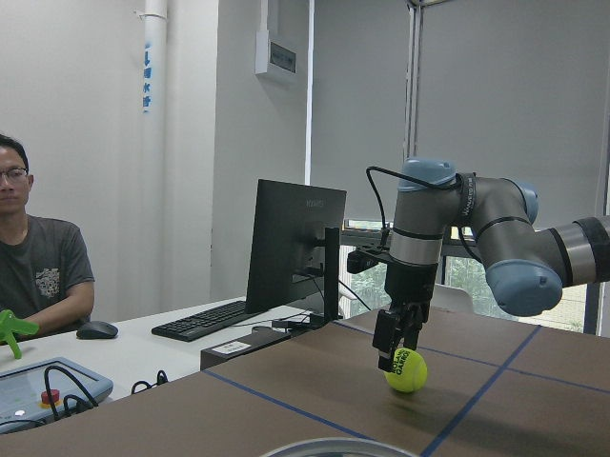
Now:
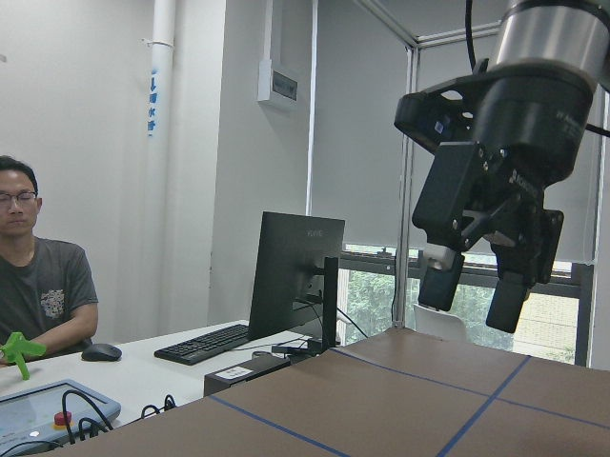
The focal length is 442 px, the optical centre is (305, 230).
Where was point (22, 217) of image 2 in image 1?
[13, 194]
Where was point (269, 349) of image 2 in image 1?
[269, 324]
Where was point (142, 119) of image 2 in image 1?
[137, 95]
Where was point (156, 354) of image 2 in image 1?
[154, 331]
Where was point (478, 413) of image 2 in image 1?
[488, 384]
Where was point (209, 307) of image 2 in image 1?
[211, 285]
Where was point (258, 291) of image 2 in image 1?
[255, 263]
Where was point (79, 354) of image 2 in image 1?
[74, 332]
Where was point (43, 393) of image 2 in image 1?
[32, 372]
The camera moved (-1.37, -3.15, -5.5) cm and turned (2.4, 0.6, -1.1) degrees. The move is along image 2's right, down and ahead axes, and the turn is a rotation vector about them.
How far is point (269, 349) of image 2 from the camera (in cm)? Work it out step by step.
In image 1: (269, 324)
Lens distortion: small
Corrected for the turn = (269, 324) rotated by (-2.4, -0.6, 1.1) degrees = (262, 343)
Shift in x = 262 - 269 = -7 px, too small to triangulate
Depth ≈ 143.8 cm
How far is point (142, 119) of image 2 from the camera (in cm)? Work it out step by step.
In image 1: (137, 95)
Lens distortion: small
Corrected for the turn = (137, 95) rotated by (-2.4, -0.6, 1.1) degrees = (136, 111)
Shift in y = 111 - 119 = -8 px, too small to triangulate
Depth ≈ 278.5 cm
